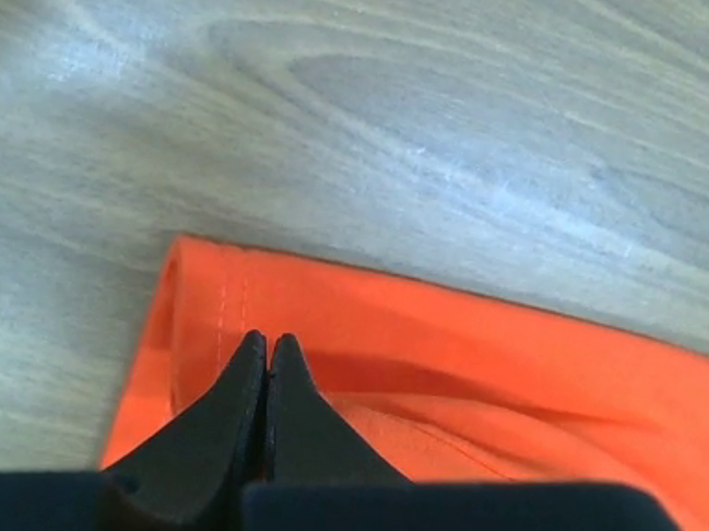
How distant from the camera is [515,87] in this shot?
0.680ft

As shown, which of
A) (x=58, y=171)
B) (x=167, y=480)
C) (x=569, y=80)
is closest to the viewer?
(x=167, y=480)

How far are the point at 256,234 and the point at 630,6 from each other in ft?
0.409

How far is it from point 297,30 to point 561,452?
150 mm

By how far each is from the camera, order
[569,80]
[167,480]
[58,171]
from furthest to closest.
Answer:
[569,80]
[58,171]
[167,480]

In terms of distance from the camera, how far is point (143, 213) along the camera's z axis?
0.618 feet

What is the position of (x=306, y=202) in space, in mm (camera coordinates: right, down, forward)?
(-14, -17, 199)

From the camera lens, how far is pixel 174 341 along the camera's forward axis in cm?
19.3

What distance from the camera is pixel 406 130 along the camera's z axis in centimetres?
20.2

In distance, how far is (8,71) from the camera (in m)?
0.173

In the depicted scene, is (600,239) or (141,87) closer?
(141,87)

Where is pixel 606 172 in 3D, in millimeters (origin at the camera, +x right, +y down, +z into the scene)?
(74, -27, 220)

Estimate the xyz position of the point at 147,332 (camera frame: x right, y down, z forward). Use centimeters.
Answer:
(-5.7, 1.8, 19.5)

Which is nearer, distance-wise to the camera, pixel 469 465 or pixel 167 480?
pixel 167 480

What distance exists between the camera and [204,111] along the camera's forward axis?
187mm

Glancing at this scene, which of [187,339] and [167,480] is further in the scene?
[187,339]

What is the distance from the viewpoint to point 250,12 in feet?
0.607

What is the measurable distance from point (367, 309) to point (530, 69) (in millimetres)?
82

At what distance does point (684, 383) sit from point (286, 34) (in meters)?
0.165

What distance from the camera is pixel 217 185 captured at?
19.2cm

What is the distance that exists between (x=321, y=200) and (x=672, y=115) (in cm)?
10.9

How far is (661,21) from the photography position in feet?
0.702

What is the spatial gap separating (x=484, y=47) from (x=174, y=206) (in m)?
0.095
